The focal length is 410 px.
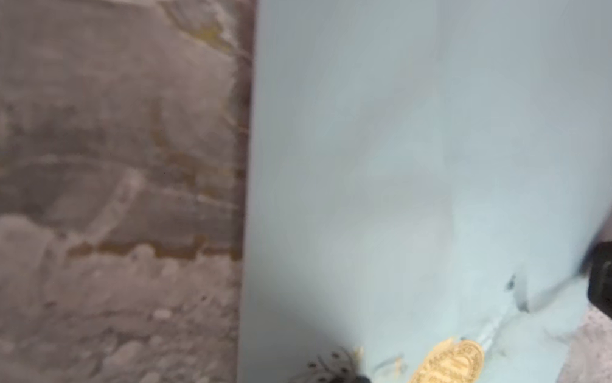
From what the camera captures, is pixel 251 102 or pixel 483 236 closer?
pixel 251 102

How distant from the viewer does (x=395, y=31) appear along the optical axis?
64 millimetres

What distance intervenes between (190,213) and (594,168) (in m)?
0.096

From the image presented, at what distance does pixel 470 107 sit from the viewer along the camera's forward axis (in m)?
0.075

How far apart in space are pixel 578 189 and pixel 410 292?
0.051 metres

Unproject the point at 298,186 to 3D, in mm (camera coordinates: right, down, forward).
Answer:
(-1, -1, 71)

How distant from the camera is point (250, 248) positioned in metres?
0.073

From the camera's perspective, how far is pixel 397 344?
9.8 cm

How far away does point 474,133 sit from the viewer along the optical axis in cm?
7.8

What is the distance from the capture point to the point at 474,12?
0.067 m

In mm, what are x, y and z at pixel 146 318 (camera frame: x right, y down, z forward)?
(-26, 19, 73)

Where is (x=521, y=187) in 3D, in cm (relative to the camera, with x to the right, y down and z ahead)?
(5.0, -0.1, 9.0)

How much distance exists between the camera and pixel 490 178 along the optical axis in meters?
0.085

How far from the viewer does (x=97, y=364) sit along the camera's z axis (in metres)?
0.073

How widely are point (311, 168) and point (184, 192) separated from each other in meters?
0.020

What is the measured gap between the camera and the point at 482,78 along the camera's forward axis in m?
0.073

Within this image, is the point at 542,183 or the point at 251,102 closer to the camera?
the point at 251,102

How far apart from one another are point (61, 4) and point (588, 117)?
4.00 inches

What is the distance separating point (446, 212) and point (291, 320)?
0.125 ft

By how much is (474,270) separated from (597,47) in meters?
0.054

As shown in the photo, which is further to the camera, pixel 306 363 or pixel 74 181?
pixel 306 363
